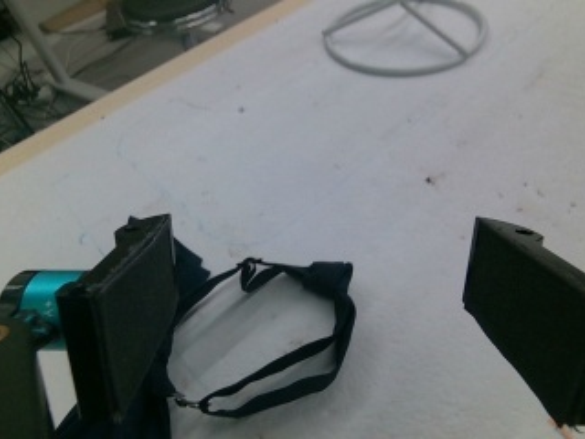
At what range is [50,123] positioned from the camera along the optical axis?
1.486m

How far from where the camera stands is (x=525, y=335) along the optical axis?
0.082 m

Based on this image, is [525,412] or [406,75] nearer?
[525,412]

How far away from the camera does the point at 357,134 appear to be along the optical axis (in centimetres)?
27.6

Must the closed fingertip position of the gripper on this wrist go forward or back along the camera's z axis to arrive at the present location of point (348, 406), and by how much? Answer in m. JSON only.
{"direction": "forward", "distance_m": 0.053}

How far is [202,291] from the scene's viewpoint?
20.9 centimetres

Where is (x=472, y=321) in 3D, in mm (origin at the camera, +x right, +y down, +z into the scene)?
(82, 46, 183)

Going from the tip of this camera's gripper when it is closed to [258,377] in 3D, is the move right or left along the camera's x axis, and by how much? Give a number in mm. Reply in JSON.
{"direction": "left", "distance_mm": 22}

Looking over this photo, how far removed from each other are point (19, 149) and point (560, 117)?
1.428 feet

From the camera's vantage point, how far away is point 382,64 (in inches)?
12.82

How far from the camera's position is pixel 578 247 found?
20.0cm

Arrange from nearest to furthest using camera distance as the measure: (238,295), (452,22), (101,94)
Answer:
(238,295) < (452,22) < (101,94)

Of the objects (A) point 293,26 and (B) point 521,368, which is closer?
(B) point 521,368

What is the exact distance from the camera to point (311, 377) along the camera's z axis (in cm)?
17.1

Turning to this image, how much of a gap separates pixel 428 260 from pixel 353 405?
3.23 inches

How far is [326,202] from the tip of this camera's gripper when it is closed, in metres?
0.128

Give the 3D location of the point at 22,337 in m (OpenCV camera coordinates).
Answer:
(-0.042, 0.018, 0.060)

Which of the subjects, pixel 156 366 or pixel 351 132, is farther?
pixel 351 132

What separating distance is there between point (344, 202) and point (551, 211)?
0.111 meters

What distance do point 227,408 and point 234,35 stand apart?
1.263 feet

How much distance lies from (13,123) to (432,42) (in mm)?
1484

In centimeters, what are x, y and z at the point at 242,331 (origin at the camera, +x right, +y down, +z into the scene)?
(-2.5, 5.5, 19.4)

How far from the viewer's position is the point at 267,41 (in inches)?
14.86

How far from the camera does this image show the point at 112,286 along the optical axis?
68 mm

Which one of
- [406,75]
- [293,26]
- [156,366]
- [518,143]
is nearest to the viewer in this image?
[156,366]

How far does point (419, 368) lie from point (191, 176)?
0.184 m

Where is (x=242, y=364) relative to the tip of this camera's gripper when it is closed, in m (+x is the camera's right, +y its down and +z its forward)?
(-0.030, 0.060, 0.069)
